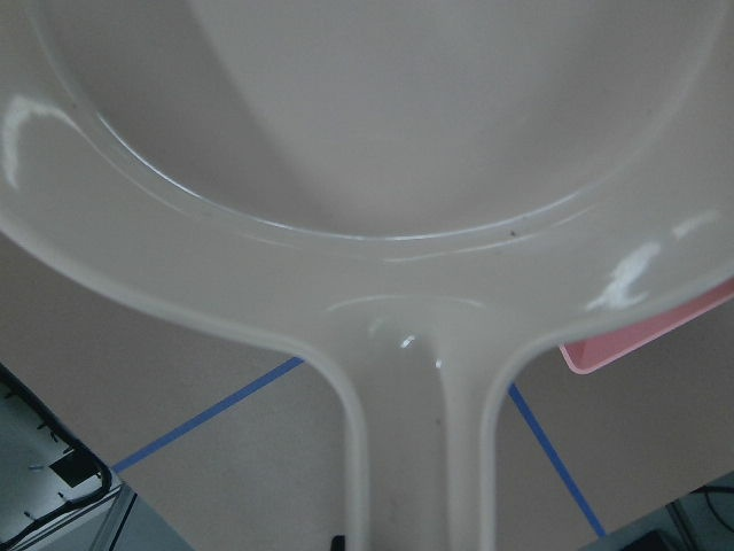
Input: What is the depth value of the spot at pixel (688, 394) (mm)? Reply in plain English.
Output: Somewhere near 567 mm.
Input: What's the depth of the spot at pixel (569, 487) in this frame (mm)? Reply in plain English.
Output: 579 mm.
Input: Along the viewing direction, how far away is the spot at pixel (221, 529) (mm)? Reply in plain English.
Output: I'd estimate 576 mm.
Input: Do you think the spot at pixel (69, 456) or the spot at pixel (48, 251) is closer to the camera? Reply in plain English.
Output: The spot at pixel (48, 251) is closer.
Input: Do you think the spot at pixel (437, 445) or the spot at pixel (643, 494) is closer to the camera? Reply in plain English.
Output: The spot at pixel (437, 445), it seems.
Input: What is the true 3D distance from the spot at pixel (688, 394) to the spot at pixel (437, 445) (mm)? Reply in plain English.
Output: About 524 mm apart.
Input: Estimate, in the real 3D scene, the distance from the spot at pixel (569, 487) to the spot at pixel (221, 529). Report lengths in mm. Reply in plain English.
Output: My estimate is 379 mm.
